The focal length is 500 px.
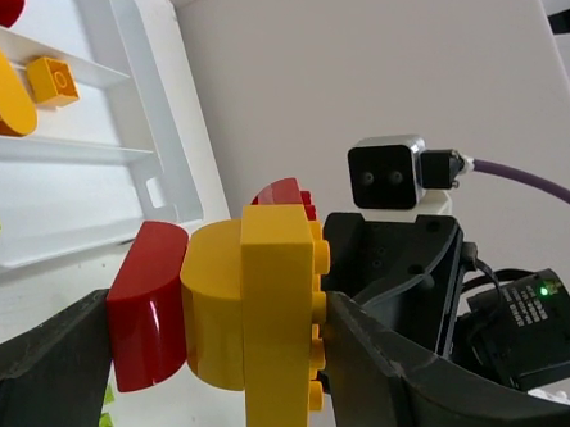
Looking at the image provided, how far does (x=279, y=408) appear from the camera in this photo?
0.484 feet

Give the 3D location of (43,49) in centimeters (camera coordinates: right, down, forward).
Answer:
(-18.5, -12.6, 37.8)

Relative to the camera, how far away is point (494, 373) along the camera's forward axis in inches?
11.85

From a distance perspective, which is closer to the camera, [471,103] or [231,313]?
[231,313]

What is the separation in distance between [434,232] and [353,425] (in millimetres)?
167

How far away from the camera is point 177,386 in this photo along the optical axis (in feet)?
1.566

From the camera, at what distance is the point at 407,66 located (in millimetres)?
826

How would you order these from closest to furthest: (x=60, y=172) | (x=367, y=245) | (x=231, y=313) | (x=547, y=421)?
(x=547, y=421), (x=231, y=313), (x=367, y=245), (x=60, y=172)

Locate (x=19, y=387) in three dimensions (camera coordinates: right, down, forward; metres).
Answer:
(-0.044, 0.029, 0.078)

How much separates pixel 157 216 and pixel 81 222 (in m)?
0.120

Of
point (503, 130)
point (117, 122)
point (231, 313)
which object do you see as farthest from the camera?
point (503, 130)

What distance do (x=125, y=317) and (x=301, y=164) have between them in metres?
0.724

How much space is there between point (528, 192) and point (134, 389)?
0.761m

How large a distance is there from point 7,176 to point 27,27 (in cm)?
15.4

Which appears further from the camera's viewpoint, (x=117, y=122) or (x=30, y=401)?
(x=117, y=122)

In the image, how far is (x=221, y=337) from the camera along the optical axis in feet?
0.459

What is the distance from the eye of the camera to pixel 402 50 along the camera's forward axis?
830mm

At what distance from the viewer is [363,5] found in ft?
2.779

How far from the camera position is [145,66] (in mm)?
566

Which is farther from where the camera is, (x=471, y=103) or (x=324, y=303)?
(x=471, y=103)

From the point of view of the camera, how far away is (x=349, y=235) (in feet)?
0.924

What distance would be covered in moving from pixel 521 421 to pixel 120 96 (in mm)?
516

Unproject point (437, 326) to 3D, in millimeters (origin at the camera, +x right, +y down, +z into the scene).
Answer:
(74, 56, 248)
